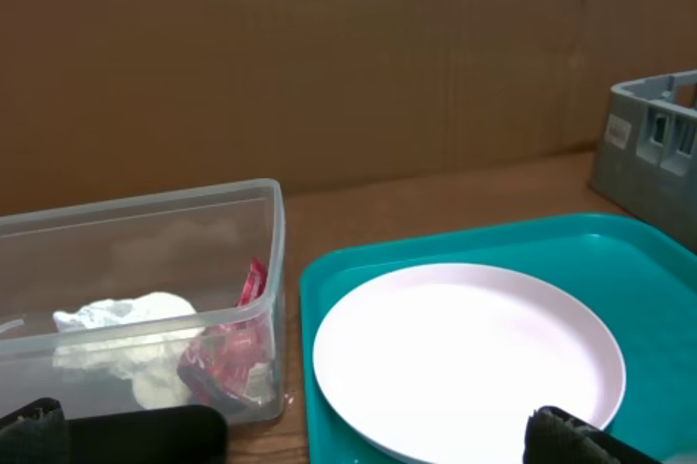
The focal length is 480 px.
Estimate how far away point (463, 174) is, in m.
0.596
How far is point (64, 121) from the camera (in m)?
0.590
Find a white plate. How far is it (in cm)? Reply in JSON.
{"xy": [460, 343], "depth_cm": 33.2}
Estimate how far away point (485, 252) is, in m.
0.430
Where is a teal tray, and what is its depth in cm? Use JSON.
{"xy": [696, 349], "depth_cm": 30.1}
